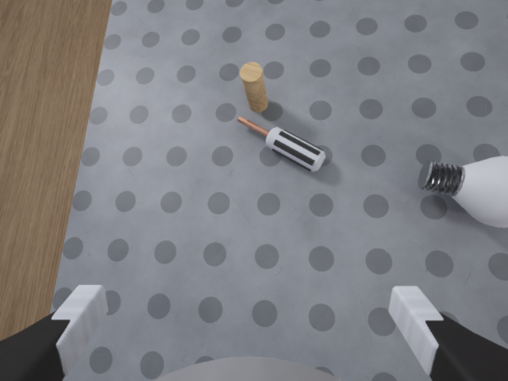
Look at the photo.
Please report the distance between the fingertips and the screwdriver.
About 19.6 centimeters.
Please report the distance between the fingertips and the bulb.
About 21.3 centimeters.
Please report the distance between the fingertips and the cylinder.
About 21.4 centimeters.
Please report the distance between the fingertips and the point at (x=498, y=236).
About 25.9 centimeters.
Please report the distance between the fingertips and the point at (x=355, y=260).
About 18.7 centimeters.
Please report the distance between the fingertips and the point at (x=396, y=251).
About 20.4 centimeters.
